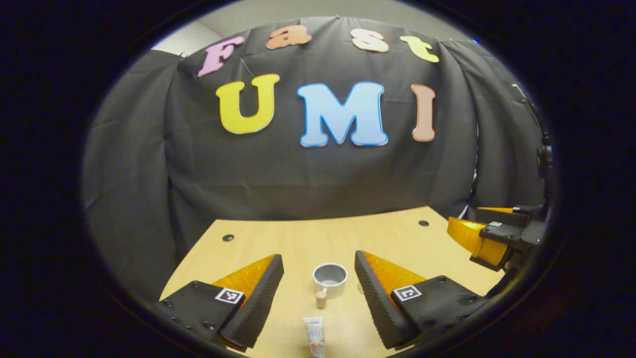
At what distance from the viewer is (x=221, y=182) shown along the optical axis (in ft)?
2.564

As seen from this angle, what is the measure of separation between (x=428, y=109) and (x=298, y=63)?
2.431ft

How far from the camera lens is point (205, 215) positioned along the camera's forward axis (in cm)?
83.4

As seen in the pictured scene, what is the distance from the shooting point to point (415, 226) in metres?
0.613

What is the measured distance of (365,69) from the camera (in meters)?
0.597

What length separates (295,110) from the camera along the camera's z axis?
2.240ft

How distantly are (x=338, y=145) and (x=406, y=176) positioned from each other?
423 mm

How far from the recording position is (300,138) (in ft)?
2.388

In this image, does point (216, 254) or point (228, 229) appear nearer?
point (216, 254)

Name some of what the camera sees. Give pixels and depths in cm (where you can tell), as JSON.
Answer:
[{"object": "small grey cup", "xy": [330, 279], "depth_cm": 35.2}, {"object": "tan stub", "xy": [321, 300], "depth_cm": 24.6}, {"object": "white toothpaste tube", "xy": [314, 337]}, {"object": "wooden table", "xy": [307, 238], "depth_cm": 59.4}]

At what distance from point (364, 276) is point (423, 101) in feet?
3.078

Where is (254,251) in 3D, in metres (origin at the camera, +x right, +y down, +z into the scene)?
(-0.235, 0.290, 0.501)

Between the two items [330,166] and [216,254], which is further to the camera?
[330,166]

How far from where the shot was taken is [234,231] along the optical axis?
0.615 m

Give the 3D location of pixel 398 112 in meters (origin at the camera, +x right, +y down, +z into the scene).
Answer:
(0.413, -0.405, 0.670)

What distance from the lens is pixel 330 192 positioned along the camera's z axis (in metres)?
0.811

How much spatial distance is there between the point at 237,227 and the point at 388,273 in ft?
2.389
